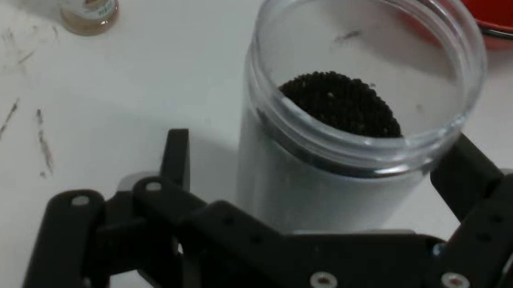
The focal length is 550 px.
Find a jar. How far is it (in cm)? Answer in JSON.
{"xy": [371, 20], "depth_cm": 17.8}
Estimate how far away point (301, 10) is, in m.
0.172
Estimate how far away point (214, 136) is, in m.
0.329
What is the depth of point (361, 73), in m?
0.203
